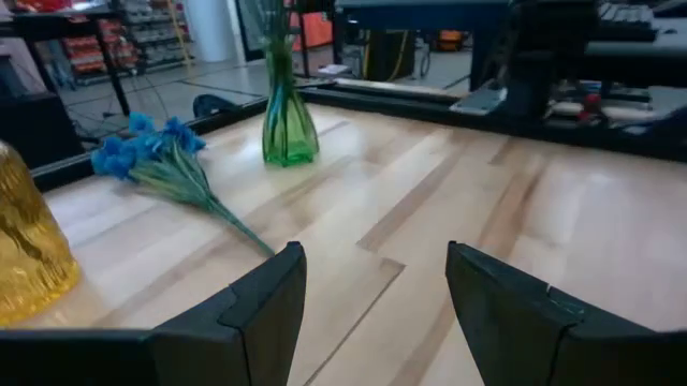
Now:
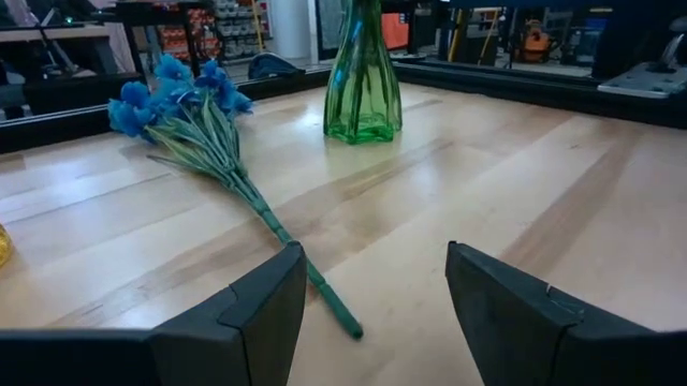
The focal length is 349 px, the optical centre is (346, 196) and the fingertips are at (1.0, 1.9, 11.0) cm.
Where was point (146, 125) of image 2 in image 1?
[129, 170]
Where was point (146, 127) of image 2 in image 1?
[130, 171]
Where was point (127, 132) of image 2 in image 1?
[114, 177]
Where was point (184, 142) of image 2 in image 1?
[164, 180]
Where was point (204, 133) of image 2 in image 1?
[180, 172]
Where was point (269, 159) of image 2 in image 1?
[229, 183]
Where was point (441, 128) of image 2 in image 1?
[348, 146]
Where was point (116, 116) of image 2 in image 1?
[106, 166]
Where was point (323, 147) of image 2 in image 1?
[265, 171]
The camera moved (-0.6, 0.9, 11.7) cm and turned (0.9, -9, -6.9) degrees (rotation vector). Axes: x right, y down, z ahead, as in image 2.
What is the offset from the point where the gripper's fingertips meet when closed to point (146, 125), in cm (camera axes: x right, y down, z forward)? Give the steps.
In image 1: (129, 170)
Lens distortion: small
Corrected for the turn = (129, 170) rotated by (-0.9, 9, 6.9) degrees = (203, 157)
Parallax in x = 203 - 146 = 57 px
Pixels from centre = 203 - 346 = -143 px
Depth = (focal length * move right - pixels from centre * move ahead) / parallax = (349 * (-0.6) - (-143) * 11.7) / 57 = (-209.4 - (-1673.1)) / 57 = 1463.7 / 57 = 25.7 cm
Right of the camera = (x - centre x) * depth / focal length = (146 - 346) * 25.7 / 349 = -14.7 cm
Down from the camera = (y - centre y) * depth / focal length = (125 - 196) * 25.7 / 349 = -5.2 cm
From the fingertips = (right, down, depth) - fingertips = (-14.7, -5.2, 25.7) - (1.0, 1.9, 11.0) = (-15.7, -7.1, 14.7) cm
Would closing now pinch that exact spot? no
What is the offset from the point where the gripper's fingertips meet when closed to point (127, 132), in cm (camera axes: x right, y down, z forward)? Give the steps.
In image 1: (114, 177)
Lens distortion: small
Corrected for the turn = (114, 177) rotated by (-0.9, 9, 6.9) degrees = (189, 162)
Parallax in x = 189 - 127 = 62 px
Pixels from centre = 189 - 346 = -157 px
Depth = (focal length * move right - pixels from centre * move ahead) / parallax = (349 * (-0.6) - (-157) * 11.7) / 62 = (-209.4 - (-1836.9)) / 62 = 1627.5 / 62 = 26.2 cm
Right of the camera: about -16.6 cm
Down from the camera: about -4.9 cm
From the fingertips = (right, down, depth) - fingertips = (-16.6, -4.9, 26.2) - (1.0, 1.9, 11.0) = (-17.6, -6.8, 15.2) cm
Would closing now pinch that exact spot? no
